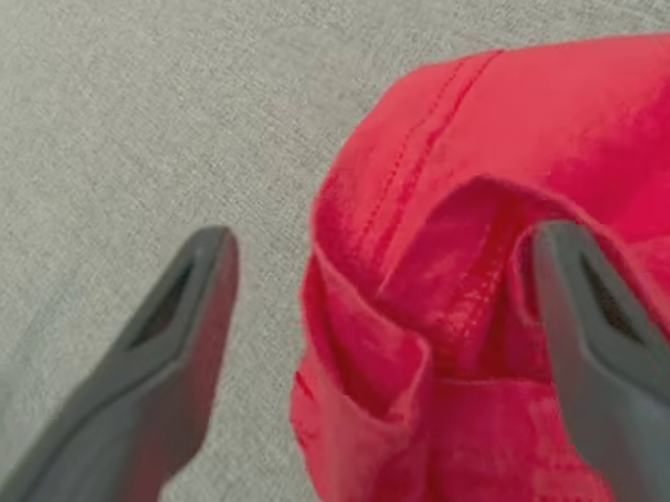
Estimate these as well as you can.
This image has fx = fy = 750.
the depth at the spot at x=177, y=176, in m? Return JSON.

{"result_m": 0.291}

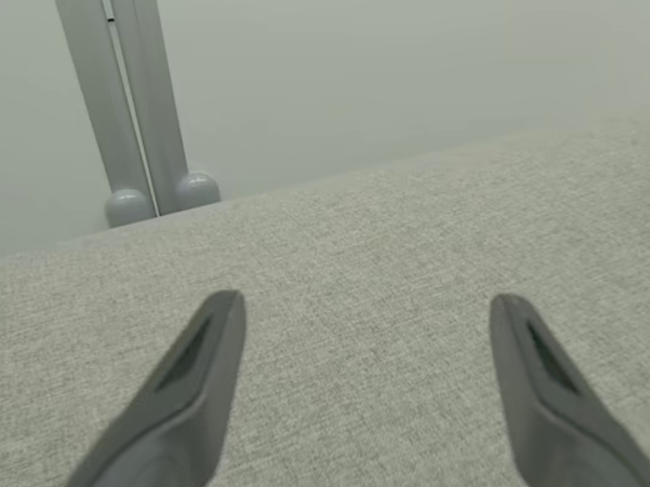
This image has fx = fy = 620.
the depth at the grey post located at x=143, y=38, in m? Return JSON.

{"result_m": 0.521}

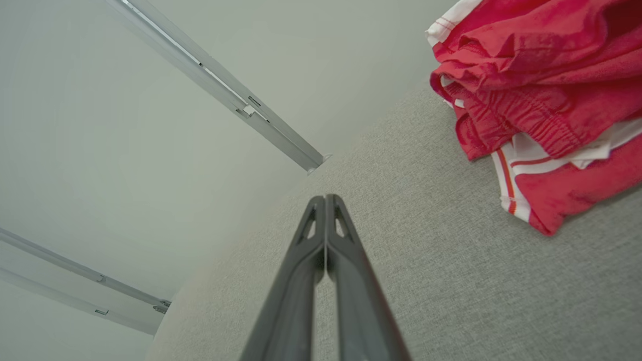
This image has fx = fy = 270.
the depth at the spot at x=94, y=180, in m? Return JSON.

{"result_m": 0.836}

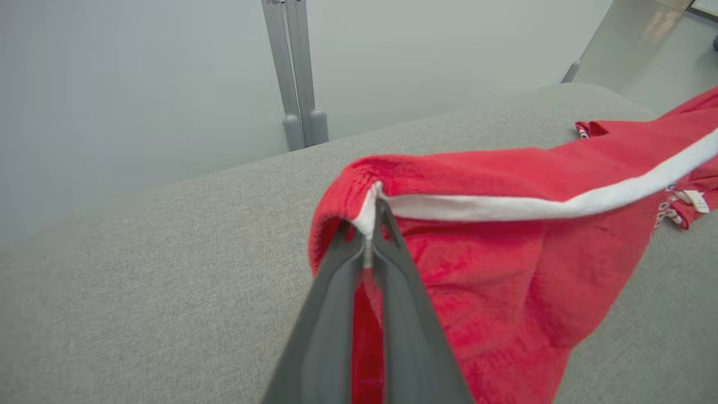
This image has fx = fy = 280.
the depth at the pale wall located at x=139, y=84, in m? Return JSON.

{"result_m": 0.472}

